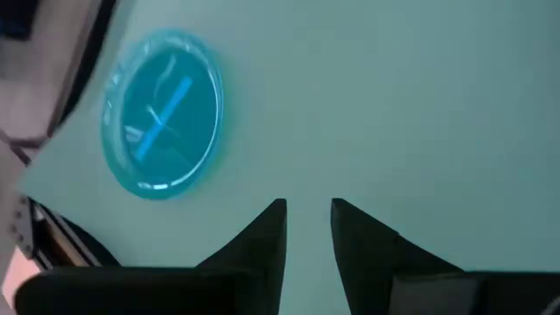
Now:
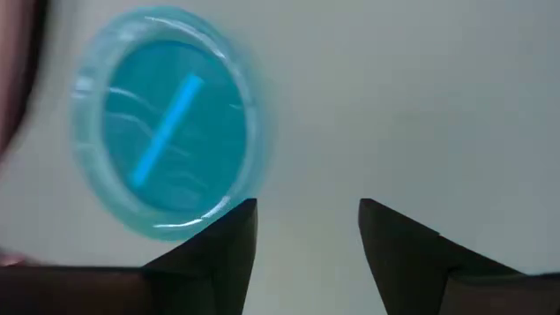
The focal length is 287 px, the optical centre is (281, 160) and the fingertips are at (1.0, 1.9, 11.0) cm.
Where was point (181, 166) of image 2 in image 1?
[169, 143]
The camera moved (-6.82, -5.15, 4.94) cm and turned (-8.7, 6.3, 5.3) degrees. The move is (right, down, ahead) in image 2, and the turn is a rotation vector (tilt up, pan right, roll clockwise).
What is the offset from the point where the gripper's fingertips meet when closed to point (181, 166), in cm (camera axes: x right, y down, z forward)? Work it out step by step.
In image 1: (169, 143)
Lens distortion: small
With the camera's turn undone = (169, 143) rotated by (8.7, -6.3, -5.3) degrees = (125, 109)
Shift in y = 109 - 166 = -57 px
Pixels from centre = 109 - 160 = -51 px
Depth = (focal length * move down - pixels from centre * move ahead) / shift = (287 * (-5.15) - (-51) * 4.94) / (-57) = (-1478.05 - (-251.94)) / (-57) = -1226.11 / (-57) = 21.5 cm
Right of the camera = (x - centre x) * depth / focal length = (181 - 281) * 21.5 / 287 = -7.5 cm
Down from the camera = (y - centre y) * depth / focal length = (166 - 160) * 21.5 / 287 = 0.4 cm
From the fingertips = (right, down, depth) - fingertips = (-7.5, 0.4, 21.5) - (1.0, 1.9, 11.0) = (-8.5, -1.5, 10.5) cm
Between the fingers? no
